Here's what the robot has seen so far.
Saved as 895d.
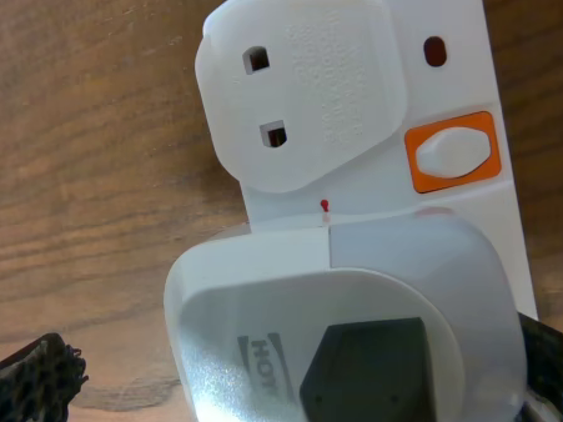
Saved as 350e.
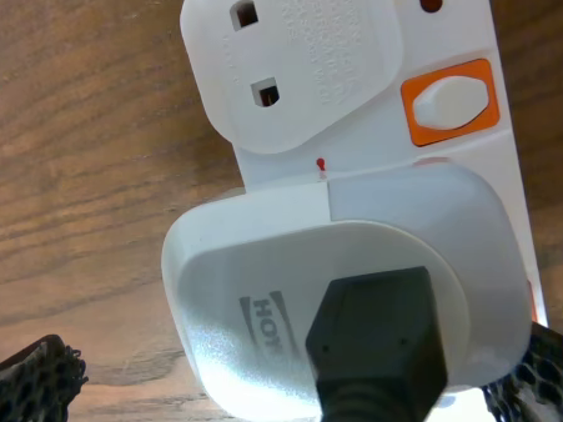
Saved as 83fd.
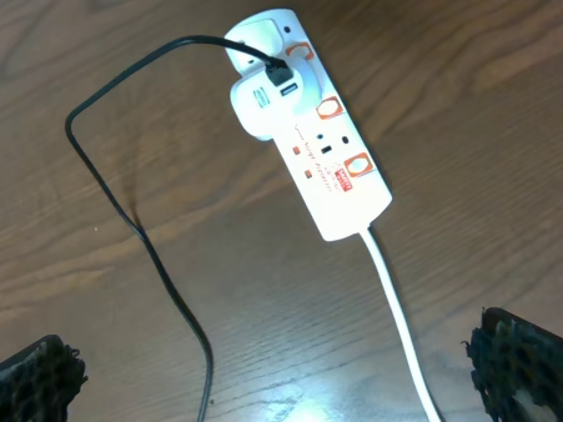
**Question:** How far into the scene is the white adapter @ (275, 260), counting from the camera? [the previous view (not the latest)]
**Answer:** ~2.9 inches.

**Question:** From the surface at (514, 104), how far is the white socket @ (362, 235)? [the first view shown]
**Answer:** ~2.7 inches.

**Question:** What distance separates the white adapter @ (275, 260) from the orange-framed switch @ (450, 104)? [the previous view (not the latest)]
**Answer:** ~2.2 inches.

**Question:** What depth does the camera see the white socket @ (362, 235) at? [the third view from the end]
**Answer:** ~3.0 inches.

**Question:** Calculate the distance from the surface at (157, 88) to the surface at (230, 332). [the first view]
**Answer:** ~3.6 inches.

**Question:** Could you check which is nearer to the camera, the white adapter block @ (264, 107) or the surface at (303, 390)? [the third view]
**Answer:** The white adapter block @ (264, 107).

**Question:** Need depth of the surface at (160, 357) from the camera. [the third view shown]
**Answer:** ~15.0 inches.

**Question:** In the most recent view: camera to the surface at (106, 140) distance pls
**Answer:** ~15.5 inches.

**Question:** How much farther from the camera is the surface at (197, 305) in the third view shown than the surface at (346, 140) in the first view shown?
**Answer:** 11.0 inches.

